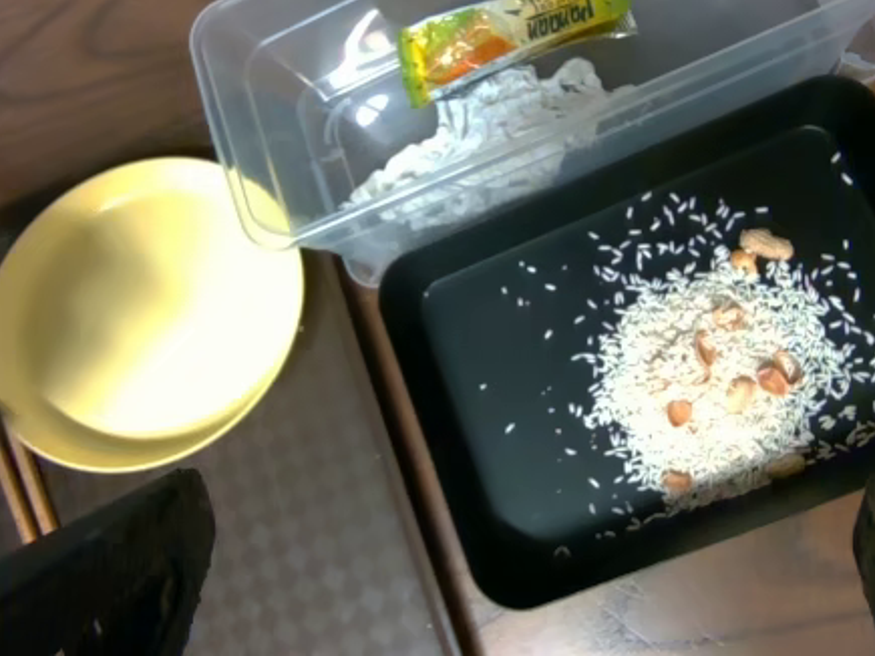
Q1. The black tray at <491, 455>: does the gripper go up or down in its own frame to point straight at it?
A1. In the gripper frame, pointing straight at the black tray at <491, 455> requires the gripper to move down.

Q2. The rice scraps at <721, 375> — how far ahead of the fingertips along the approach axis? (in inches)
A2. Around 8.8 in to go.

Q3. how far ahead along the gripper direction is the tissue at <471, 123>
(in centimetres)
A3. Approximately 30.5 cm.

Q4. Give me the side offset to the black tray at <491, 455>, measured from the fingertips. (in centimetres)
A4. Just about 2.0 cm to the left.

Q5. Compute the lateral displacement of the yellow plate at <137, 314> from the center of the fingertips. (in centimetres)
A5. From here, 24.5 cm to the left.

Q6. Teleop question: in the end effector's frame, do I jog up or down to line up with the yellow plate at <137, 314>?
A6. It's down in the gripper's frame.

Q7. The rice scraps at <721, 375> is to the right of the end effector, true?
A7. Yes

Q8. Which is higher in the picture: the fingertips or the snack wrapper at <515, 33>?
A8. In the picture, the snack wrapper at <515, 33> appears higher than the fingertips.

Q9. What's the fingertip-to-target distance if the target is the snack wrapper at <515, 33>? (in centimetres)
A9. roughly 32.6 cm

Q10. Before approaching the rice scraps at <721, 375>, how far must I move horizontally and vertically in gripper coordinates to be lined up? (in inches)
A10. It's 4.0 in to the right and 4.4 in down in the gripper's frame.

